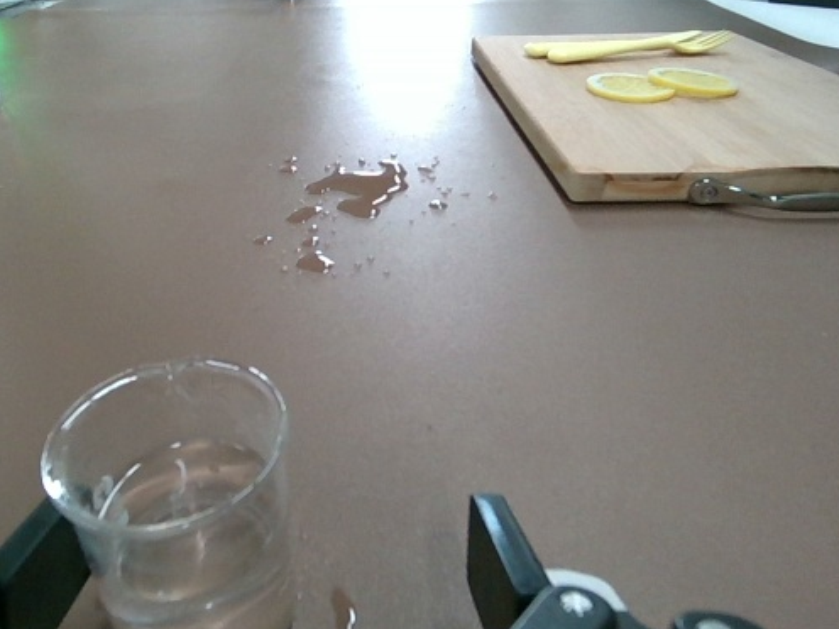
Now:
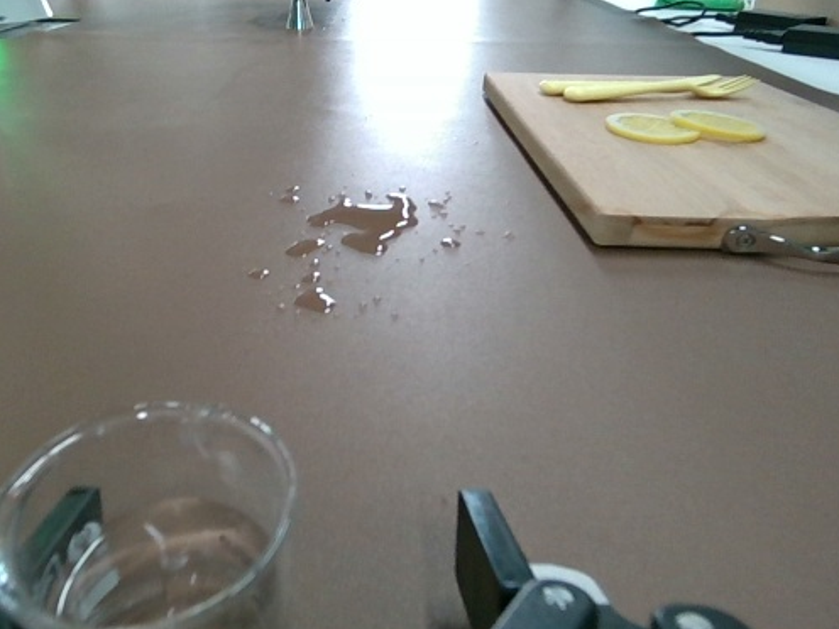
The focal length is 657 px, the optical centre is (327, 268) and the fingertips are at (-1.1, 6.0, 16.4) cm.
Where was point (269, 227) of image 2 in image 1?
[270, 196]
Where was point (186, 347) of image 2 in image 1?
[199, 308]
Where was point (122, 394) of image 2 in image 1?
[141, 354]
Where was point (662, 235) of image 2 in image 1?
[632, 190]
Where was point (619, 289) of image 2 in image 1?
[592, 242]
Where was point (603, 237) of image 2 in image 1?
[578, 194]
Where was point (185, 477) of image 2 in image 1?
[197, 422]
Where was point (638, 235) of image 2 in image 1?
[610, 191]
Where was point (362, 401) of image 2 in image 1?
[359, 348]
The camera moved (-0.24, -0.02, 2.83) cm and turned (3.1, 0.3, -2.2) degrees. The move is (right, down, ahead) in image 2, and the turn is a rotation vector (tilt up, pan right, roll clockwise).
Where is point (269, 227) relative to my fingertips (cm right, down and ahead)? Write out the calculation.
In image 1: (270, 196)
Lens distortion: small
Corrected for the turn = (270, 196) rotated by (-3.1, -0.3, 2.2) degrees = (269, 230)
Parallax in y = 230 - 227 = 3 px, too small to triangulate
Depth by eye ≈ 34.1 cm
Right of the camera = (x - centre x) × depth / focal length = (269 - 327) × 34.1 / 657 = -3.0 cm
Down from the camera = (y - centre y) × depth / focal length = (227 - 268) × 34.1 / 657 = -2.1 cm
Offset = (right, down, depth) - fingertips = (-3.0, -2.1, 34.1) - (-1.1, 6.0, 16.4) = (-1.9, -8.1, 17.7) cm
Would the fingertips close on that exact spot? no
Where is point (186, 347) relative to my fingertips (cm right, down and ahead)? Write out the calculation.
In image 1: (199, 308)
Lens distortion: small
Corrected for the turn = (199, 308) rotated by (-3.1, -0.3, 2.2) degrees = (193, 339)
Parallax in y = 339 - 347 = -8 px, too small to triangulate
Depth by eye ≈ 24.6 cm
Right of the camera = (x - centre x) × depth / focal length = (186 - 327) × 24.6 / 657 = -5.3 cm
Down from the camera = (y - centre y) × depth / focal length = (347 - 268) × 24.6 / 657 = 3.0 cm
Offset = (right, down, depth) - fingertips = (-5.3, 3.0, 24.6) - (-1.1, 6.0, 16.4) = (-4.2, -3.0, 8.2) cm
Would the fingertips close on that exact spot? no
